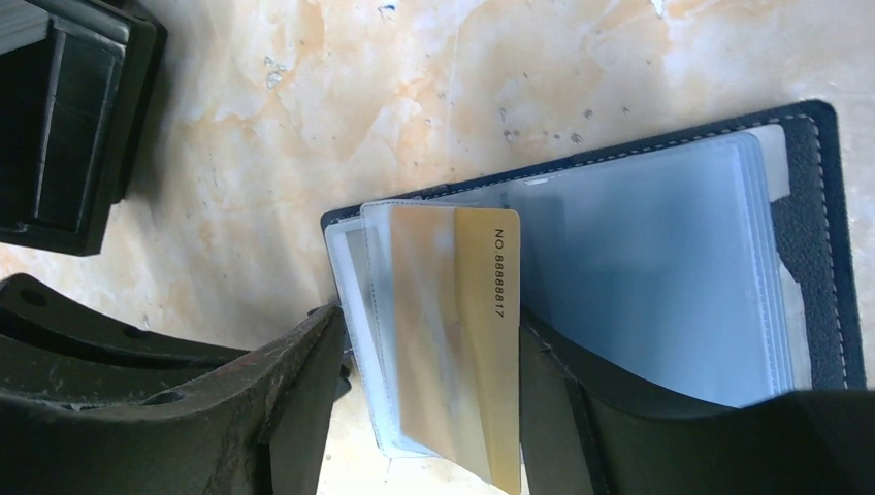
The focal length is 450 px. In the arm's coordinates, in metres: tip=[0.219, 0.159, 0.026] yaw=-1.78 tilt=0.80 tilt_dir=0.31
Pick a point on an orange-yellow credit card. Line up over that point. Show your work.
Orange-yellow credit card: at (455, 341)
Going straight down, the gripper lands at: (425, 311)
Error right in the image ≈ 0.014 m
Error up in the image ≈ -0.005 m
Image right, in the arm's axes = (cos(yaw), sin(yaw)) = (cos(-1.78), sin(-1.78)) = (-0.208, -0.978)
Image up, in the arm's axes = (-sin(yaw), cos(yaw)) = (0.978, -0.208)
Move = error right × image right + error up × image up = 0.014 × (-0.208, -0.978) + (-0.005) × (0.978, -0.208) = (-0.008, -0.013) m
Goal = tip + move = (0.219, 0.159) + (-0.008, -0.013) = (0.211, 0.146) m
Length of the move = √((-0.008)² + (-0.013)²) = 0.015 m
Lined up before the move (within 0.02 m)? 0.015 < 0.02, so yes
